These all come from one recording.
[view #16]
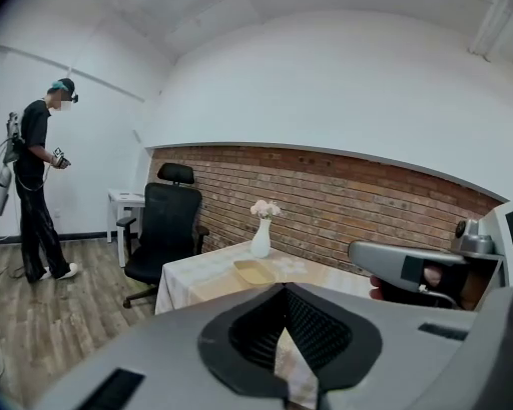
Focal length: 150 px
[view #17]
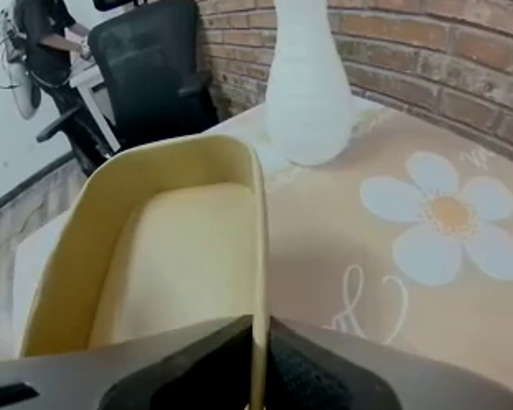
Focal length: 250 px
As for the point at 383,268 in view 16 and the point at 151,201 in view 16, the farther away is the point at 151,201 in view 16.
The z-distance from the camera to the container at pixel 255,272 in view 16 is 60 cm.
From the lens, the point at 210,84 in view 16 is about 139 cm away.
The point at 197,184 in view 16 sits 156 cm from the camera.
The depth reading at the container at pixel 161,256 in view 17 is 16 cm.
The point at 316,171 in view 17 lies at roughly 29 cm from the camera.
